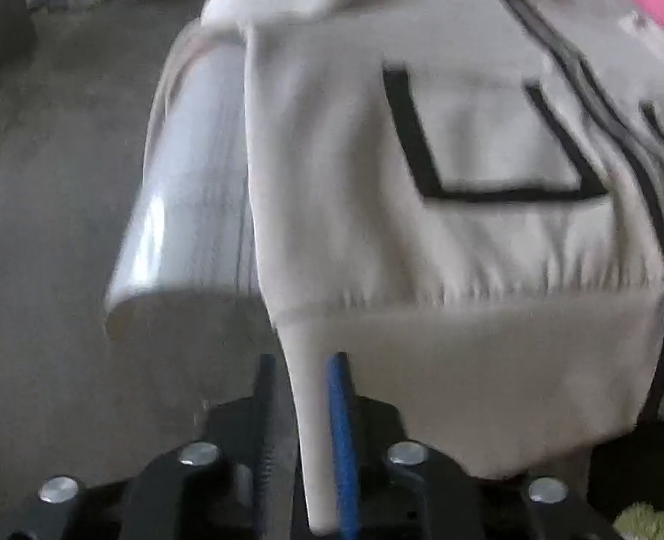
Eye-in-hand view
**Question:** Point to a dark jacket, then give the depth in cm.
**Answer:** dark jacket not found

